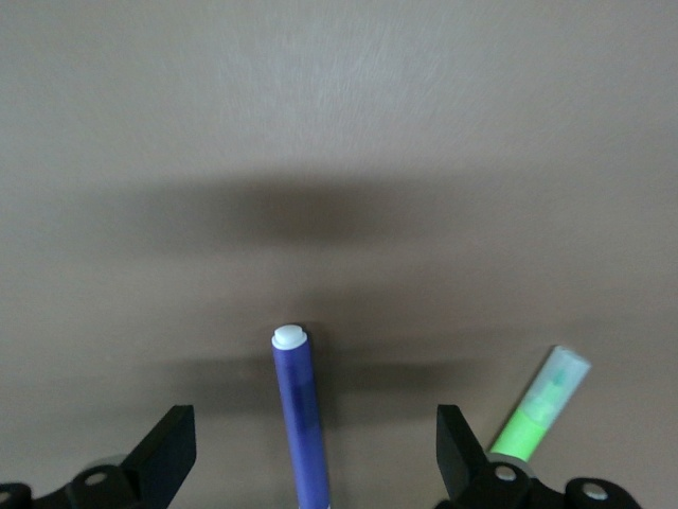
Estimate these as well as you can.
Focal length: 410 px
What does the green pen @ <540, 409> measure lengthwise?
approx. 2.3 in
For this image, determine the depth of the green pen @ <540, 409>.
approx. 7.4 in
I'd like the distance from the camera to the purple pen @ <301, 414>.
approx. 7.3 in
